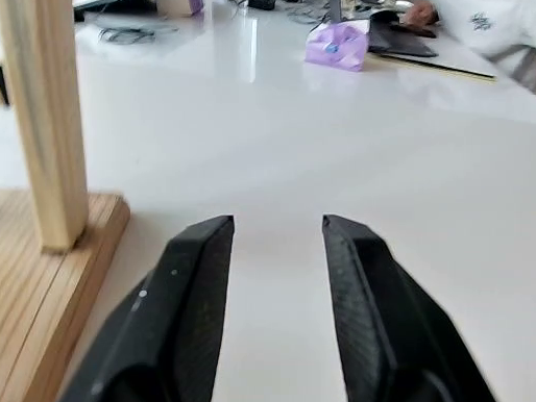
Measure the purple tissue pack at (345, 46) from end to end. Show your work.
True size ≈ 11.7 cm
Edge pixels: (308, 39), (366, 50)
Size in the image = √((366 - 308)² + (50 - 39)²) = 59 px
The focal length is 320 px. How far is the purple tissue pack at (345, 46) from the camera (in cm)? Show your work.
Distance from the camera = focal length · true size / size in the image = 320 · 11.7 / 59 = 63.5 cm
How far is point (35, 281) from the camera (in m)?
0.184
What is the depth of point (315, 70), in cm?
59.8
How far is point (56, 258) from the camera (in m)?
0.197
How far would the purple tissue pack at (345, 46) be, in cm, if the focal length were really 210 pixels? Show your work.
Distance from the camera = focal length · true size / size in the image = 210 · 11.7 / 59 = 41.6 cm
